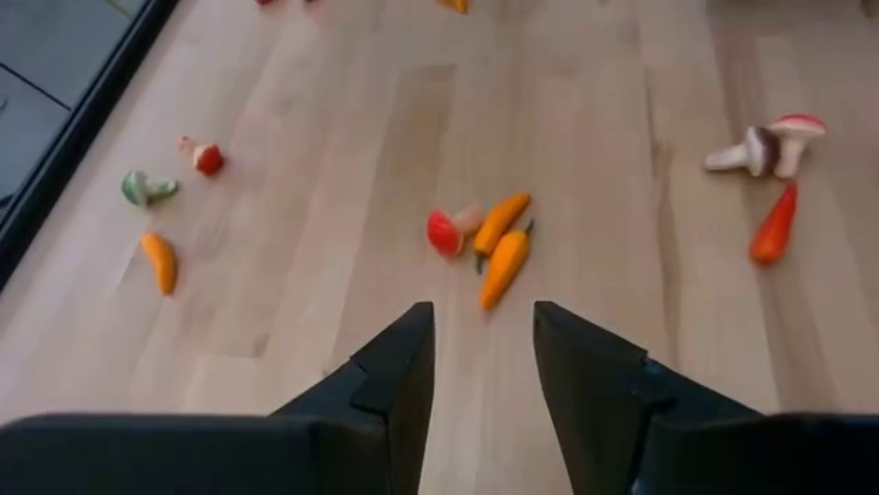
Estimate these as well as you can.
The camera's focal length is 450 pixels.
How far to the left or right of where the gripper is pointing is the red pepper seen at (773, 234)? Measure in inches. Right by 6.5 inches
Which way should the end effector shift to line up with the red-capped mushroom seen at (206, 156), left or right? Left
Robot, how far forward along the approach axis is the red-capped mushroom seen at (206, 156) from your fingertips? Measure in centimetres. 26.0 centimetres
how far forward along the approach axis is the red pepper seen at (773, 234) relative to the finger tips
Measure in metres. 0.128 metres
